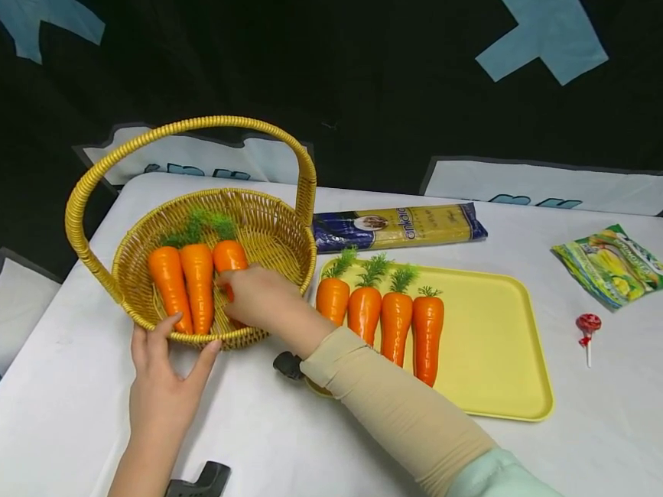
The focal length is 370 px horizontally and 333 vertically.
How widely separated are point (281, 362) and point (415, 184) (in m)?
0.400

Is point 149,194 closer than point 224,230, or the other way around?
point 224,230

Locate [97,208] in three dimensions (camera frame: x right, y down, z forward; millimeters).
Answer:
(-384, -73, 612)

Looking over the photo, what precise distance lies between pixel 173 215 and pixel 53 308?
0.683ft

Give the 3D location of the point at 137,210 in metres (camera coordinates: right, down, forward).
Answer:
(-0.317, -0.069, 0.607)

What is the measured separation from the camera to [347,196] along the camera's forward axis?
65.9 cm

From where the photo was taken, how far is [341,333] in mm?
368

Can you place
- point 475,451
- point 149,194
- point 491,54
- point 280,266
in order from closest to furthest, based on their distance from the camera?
point 475,451
point 491,54
point 280,266
point 149,194

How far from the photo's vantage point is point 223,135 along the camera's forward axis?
557mm

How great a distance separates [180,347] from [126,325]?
3.18 inches

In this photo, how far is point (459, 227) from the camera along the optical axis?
58.9 cm

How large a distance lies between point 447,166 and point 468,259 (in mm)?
171

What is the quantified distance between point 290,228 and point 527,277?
37.4cm

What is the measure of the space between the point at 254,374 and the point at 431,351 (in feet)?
0.727

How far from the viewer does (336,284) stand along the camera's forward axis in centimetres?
50.9

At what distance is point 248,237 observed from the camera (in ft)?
1.927

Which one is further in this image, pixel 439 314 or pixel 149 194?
pixel 149 194

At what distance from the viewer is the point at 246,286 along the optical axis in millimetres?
415

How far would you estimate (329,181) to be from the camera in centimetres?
64.5

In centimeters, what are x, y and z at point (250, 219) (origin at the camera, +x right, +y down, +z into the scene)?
(-12.8, -5.1, 58.6)

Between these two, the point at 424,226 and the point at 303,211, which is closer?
the point at 303,211

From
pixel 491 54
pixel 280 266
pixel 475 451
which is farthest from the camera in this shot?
pixel 280 266

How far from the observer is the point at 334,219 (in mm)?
598
